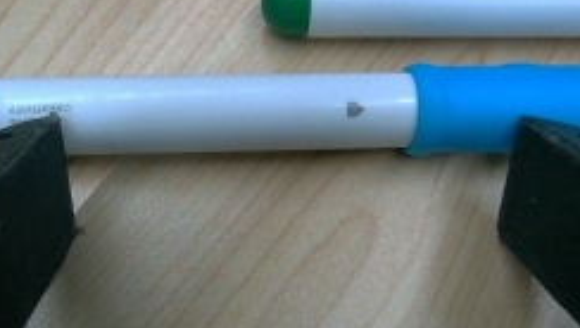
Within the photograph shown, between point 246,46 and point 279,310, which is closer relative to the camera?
point 279,310

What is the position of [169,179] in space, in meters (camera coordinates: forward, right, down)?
(0.101, -0.024, 0.003)

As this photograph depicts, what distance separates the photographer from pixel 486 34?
0.110m

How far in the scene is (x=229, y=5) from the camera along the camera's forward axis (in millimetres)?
119

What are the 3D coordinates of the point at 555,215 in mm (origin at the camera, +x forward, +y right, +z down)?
(77, 38, 7)

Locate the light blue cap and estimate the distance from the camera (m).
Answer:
(486, 108), 0.095 m

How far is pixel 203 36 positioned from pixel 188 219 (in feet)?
0.141

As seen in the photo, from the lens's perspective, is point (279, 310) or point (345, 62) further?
point (345, 62)

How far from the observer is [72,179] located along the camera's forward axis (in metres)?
0.100

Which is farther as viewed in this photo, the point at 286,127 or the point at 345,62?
the point at 345,62

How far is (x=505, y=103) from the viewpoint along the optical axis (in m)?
0.096

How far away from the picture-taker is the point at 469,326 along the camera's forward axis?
9.5 cm

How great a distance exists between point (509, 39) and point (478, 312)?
0.202 feet

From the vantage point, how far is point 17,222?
6.8 cm

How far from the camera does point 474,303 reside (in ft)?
0.316

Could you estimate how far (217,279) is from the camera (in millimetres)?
94

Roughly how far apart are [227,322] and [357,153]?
4.2 cm

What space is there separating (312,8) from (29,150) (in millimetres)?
60
